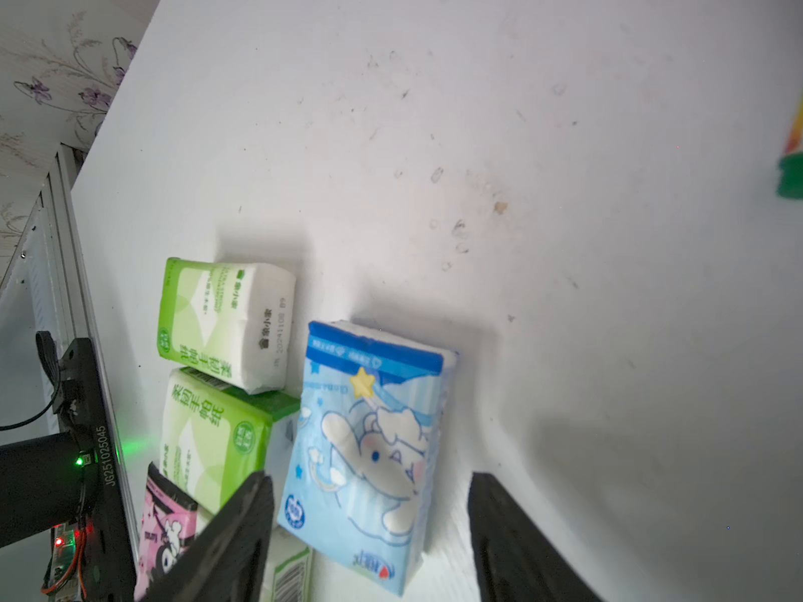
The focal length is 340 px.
**Question:** Say whether the green packet @ (x=225, y=304) is left of the gripper.
**Answer:** Yes.

**Question:** find the forward offset of the green packet @ (x=225, y=304) from the fingertips along the gripper's pointing direction
**Answer:** 0.070 metres.

